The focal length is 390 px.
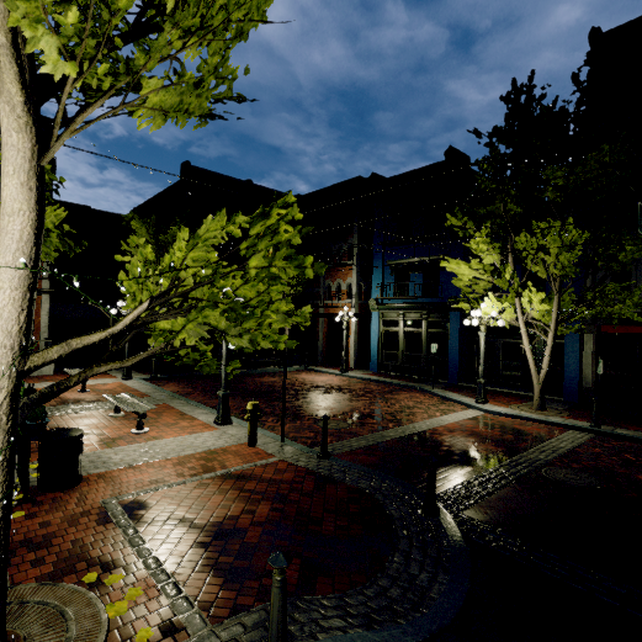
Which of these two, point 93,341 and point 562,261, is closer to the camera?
point 93,341

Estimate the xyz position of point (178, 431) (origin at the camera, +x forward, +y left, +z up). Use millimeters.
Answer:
(9671, 3526, -2728)

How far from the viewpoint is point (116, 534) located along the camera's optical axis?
5.08 m

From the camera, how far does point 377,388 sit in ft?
58.7

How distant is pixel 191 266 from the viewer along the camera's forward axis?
299cm

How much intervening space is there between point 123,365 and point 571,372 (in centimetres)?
1686

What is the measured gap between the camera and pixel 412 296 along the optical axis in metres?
19.9

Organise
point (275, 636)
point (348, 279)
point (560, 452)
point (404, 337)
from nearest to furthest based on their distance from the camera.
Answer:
point (275, 636)
point (560, 452)
point (404, 337)
point (348, 279)

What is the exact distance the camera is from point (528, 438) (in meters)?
10.7

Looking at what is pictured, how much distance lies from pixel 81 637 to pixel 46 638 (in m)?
0.29

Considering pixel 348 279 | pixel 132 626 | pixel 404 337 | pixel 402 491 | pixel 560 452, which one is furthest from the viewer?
pixel 348 279

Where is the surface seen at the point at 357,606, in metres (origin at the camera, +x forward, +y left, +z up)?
(4.05, -0.37, -2.91)

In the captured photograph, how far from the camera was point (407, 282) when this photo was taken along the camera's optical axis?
22.0 m

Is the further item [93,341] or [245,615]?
[245,615]

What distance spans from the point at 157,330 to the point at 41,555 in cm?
313

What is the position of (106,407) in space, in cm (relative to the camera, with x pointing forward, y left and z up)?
(1185, 651, -261)

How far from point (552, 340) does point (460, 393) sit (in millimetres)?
4440

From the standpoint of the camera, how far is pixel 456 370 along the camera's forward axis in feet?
63.0

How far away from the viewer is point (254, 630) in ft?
11.7

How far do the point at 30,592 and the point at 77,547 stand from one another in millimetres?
844

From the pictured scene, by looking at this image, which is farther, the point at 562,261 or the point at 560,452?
the point at 562,261

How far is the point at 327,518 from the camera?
19.3ft

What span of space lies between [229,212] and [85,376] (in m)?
28.8
